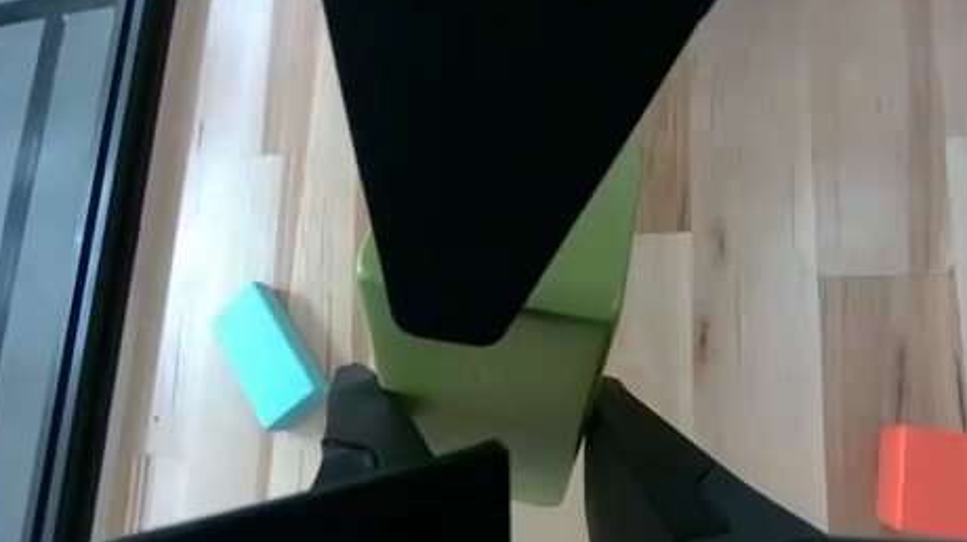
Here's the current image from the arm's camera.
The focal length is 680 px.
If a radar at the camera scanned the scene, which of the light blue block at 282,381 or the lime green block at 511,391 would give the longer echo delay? The light blue block
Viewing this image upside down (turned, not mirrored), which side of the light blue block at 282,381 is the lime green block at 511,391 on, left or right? Left
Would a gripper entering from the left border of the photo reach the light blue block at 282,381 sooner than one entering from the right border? Yes
